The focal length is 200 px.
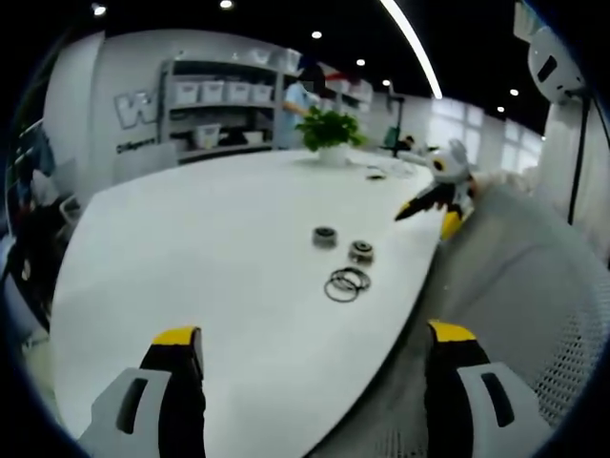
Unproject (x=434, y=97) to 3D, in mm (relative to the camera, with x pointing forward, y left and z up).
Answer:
(3542, -3126, 3437)

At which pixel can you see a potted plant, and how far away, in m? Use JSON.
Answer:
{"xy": [330, 129], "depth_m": 0.868}

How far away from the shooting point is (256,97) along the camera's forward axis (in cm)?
199.6

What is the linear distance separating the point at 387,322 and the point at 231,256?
235 millimetres

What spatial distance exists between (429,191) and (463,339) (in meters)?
0.357

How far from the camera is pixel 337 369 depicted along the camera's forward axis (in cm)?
15.6

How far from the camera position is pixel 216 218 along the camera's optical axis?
1.299 feet

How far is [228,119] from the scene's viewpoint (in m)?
2.392

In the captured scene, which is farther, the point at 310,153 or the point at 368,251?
the point at 310,153

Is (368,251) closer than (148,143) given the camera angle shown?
Yes

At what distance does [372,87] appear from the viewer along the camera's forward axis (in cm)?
410.7

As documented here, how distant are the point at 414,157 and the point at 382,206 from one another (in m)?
3.167

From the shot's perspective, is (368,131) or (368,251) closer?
(368,251)

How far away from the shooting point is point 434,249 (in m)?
0.353

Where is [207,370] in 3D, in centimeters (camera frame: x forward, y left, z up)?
(13.7, 9.4, -12.4)

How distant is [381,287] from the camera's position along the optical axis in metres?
0.257

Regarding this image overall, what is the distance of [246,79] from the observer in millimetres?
2136

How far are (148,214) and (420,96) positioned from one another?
581.5 cm
